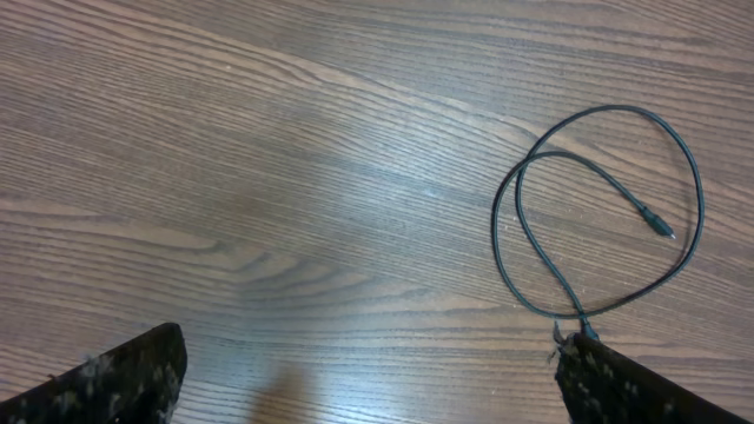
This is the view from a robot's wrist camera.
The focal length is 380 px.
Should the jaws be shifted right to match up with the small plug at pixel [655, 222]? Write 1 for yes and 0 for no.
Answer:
1
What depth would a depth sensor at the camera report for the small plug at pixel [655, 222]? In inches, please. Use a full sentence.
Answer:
The small plug at pixel [655, 222] appears at a camera distance of 13.9 inches.
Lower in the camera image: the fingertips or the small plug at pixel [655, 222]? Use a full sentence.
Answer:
The fingertips are lower in the camera image.
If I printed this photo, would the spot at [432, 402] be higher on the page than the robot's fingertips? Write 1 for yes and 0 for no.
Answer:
0.
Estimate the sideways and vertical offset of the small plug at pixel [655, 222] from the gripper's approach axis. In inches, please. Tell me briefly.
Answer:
Shift 10.2 inches to the right and 3.6 inches down.
